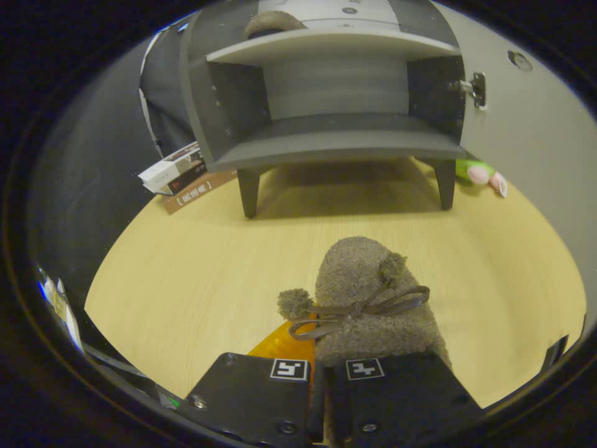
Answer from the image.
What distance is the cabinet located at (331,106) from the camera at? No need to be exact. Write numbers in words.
forty-two centimetres
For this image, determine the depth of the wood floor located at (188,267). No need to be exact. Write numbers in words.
twenty-eight centimetres
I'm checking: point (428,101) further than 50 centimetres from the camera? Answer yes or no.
no
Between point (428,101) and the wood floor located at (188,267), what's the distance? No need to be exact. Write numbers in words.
fifty-six centimetres
